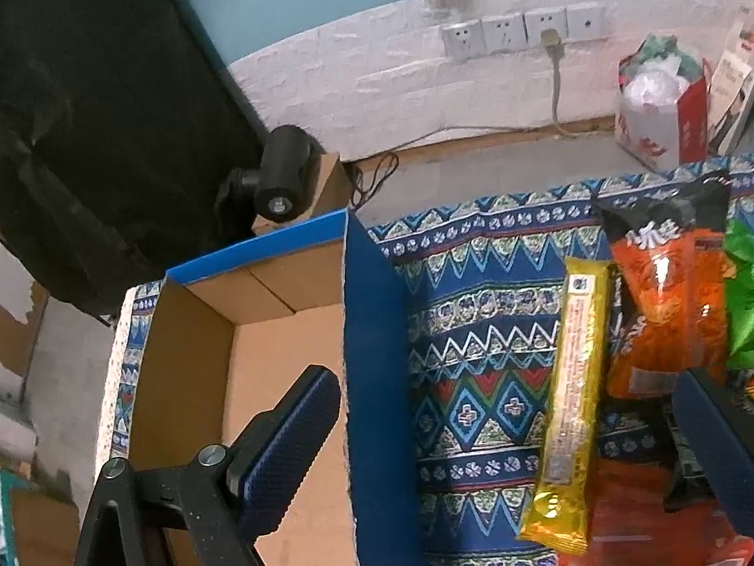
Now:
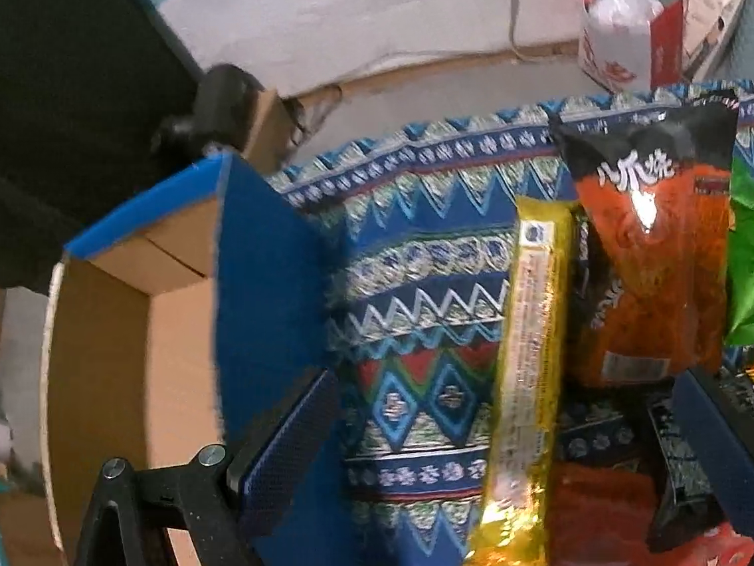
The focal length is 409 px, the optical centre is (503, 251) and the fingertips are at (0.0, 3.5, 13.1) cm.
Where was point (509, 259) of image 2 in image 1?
[559, 304]
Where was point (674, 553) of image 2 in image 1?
[687, 530]
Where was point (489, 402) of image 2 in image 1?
[543, 411]
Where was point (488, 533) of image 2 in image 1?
[538, 507]
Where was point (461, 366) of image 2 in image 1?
[522, 384]
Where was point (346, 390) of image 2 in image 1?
[424, 403]
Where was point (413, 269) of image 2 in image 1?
[485, 310]
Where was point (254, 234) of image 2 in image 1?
[362, 276]
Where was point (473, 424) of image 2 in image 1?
[530, 428]
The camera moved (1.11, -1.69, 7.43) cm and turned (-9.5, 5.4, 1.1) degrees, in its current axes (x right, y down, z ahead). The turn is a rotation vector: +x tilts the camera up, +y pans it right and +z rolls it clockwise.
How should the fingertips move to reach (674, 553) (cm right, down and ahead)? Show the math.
Match in image 1: (687, 530)
Lens distortion: too large to triangulate
Depth ≈ 15.0 cm
Right of the camera ≈ 8.6 cm
Down from the camera ≈ 15.2 cm
Offset = (right, down, depth) - fingertips = (8.6, 15.2, 15.0) - (0.0, 3.5, 13.1) = (8.6, 11.7, 1.9) cm
Between the fingers? no
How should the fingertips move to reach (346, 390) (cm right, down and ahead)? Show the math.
Match in image 1: (424, 403)
Lens distortion: noticeable, but triangulation still works here
Corrected for the turn = (424, 403) rotated by (9.5, -5.4, -1.1) degrees = (390, 334)
Parallax in y = 334 - 390 = -56 px
Pixels from centre = 334 - 251 = 83 px
Depth = (focal length × move down - pixels from centre × move ahead) / parallax = (409 × (-1.69) - 83 × 7.43) / (-56) = (-691.21 - 616.69) / (-56) = -1307.9 / (-56) = 23.4 cm
Right of the camera ≈ -9.9 cm
Down from the camera ≈ 8.8 cm
Offset = (right, down, depth) - fingertips = (-9.9, 8.8, 23.4) - (0.0, 3.5, 13.1) = (-9.9, 5.3, 10.3) cm
Between the fingers? no
